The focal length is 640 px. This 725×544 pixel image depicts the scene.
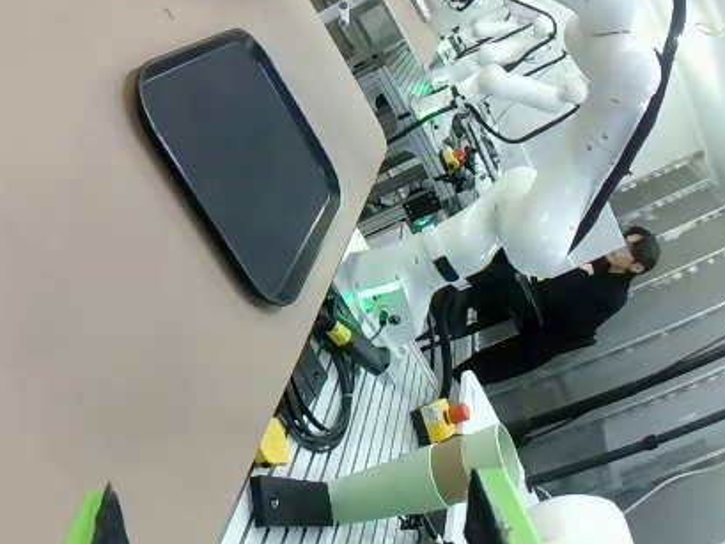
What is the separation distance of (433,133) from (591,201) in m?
1.706

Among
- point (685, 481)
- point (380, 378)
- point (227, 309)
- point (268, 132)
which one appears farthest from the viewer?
point (685, 481)

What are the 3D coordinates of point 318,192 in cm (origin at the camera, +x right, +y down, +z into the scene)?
(-5.5, -10.0, 79.7)

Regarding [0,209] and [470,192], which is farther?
[470,192]

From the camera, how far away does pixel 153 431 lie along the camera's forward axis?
0.397 m

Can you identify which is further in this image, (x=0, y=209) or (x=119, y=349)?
(x=119, y=349)

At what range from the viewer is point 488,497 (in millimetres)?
127

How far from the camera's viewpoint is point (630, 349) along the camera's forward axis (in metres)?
4.082

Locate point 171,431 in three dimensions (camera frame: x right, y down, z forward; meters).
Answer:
(-0.129, 0.109, 0.412)

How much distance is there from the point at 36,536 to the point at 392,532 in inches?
29.05

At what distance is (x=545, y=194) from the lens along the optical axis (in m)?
0.989

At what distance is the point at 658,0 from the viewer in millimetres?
4493

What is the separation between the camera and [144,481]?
372 millimetres

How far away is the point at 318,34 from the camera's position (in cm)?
110.3

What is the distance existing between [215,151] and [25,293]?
11.86 inches

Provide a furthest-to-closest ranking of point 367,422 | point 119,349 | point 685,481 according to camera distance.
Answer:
1. point 685,481
2. point 367,422
3. point 119,349

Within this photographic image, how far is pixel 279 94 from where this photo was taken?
803mm

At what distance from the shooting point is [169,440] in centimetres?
40.7

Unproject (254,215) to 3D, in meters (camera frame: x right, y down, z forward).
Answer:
(-0.107, -0.057, 0.631)

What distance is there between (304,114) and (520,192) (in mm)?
407

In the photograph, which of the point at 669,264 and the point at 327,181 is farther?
the point at 669,264

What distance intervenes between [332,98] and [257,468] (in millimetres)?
601

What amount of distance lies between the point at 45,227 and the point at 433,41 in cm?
274.2
